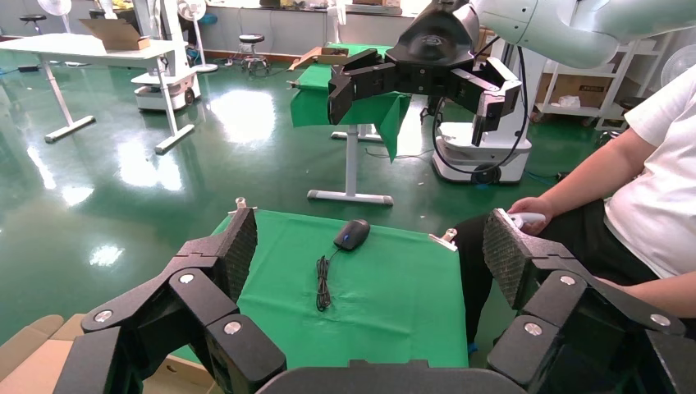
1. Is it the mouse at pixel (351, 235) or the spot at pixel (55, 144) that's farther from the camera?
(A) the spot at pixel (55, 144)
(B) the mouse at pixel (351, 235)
(A) the spot at pixel (55, 144)
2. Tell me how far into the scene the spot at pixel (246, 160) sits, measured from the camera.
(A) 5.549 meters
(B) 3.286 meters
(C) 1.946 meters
(B) 3.286 meters
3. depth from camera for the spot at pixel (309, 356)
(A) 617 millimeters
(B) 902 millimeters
(A) 617 millimeters
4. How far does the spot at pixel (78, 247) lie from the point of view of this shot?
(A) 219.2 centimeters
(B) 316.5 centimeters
(A) 219.2 centimeters
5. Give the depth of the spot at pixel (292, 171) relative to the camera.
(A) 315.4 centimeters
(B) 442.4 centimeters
(A) 315.4 centimeters
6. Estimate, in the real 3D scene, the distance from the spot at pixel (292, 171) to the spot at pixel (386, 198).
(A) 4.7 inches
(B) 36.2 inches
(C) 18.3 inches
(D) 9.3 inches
(B) 36.2 inches
